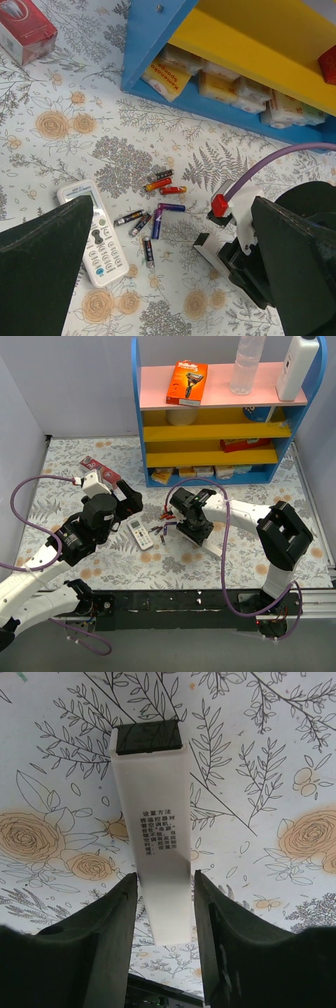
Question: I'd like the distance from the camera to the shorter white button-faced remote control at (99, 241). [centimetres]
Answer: 33.5 cm

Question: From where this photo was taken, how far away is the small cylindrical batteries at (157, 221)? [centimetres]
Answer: 39.5 cm

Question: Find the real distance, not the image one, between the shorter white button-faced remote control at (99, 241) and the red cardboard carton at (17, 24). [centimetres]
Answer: 27.9 cm

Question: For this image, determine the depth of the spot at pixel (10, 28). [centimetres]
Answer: 32.5 cm

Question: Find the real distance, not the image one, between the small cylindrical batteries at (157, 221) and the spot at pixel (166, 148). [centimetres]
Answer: 11.7 cm

